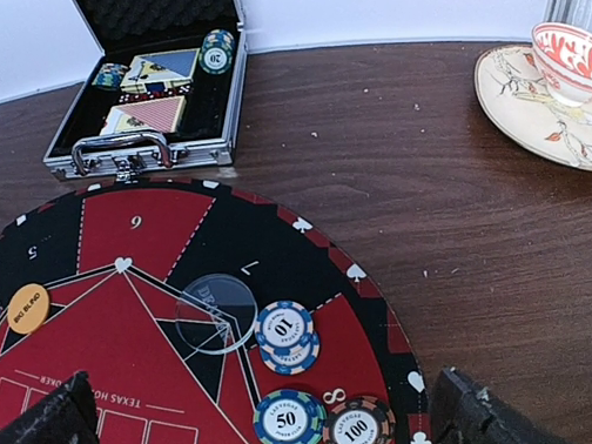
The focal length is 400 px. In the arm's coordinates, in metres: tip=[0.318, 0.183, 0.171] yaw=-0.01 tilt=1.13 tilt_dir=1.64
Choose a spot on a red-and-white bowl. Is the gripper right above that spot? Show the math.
Red-and-white bowl: pixel (566, 68)
Going straight down, the gripper lands at: (312, 441)
Error right in the picture ≈ 0.276 m
Error up in the picture ≈ 0.250 m
Picture right, in the arm's axes = (cos(yaw), sin(yaw)) = (cos(-0.01), sin(-0.01)) = (1.000, -0.010)
Picture up, in the arm's axes = (-sin(yaw), cos(yaw)) = (0.010, 1.000)
Move = error right × picture right + error up × picture up = 0.276 × (1.000, -0.010) + 0.250 × (0.010, 1.000) = (0.279, 0.247) m
Target = tip + move = (0.318, 0.183) + (0.279, 0.247) = (0.597, 0.430) m
Distance to move = √(0.279² + 0.247²) = 0.373 m
Lined up (within 0.02 m)? 0.373 ≥ 0.02, so no
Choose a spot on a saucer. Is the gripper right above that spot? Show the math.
Saucer: pixel (587, 136)
Going straight down, the gripper lands at: (312, 441)
Error right in the picture ≈ 0.307 m
Error up in the picture ≈ 0.217 m
Picture right, in the arm's axes = (cos(yaw), sin(yaw)) = (cos(-0.01), sin(-0.01)) = (1.000, -0.010)
Picture up, in the arm's axes = (-sin(yaw), cos(yaw)) = (0.010, 1.000)
Move = error right × picture right + error up × picture up = 0.307 × (1.000, -0.010) + 0.217 × (0.010, 1.000) = (0.309, 0.214) m
Target = tip + move = (0.318, 0.183) + (0.309, 0.214) = (0.627, 0.397) m
Distance to move = √(0.309² + 0.214²) = 0.376 m
Lined up (within 0.02 m)? 0.376 ≥ 0.02, so no
